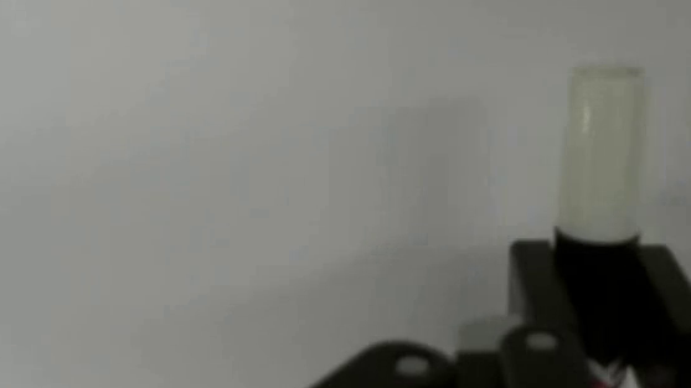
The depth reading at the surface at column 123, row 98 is 8 inches.
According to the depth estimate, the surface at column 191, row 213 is 9 inches from the camera.
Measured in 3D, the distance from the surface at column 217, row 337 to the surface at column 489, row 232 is 3 inches.
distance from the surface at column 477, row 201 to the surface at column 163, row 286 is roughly 3 inches
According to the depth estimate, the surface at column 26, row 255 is 9 inches from the camera.
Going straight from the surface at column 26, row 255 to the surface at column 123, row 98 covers 2 inches.
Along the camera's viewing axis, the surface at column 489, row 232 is 8 inches out.
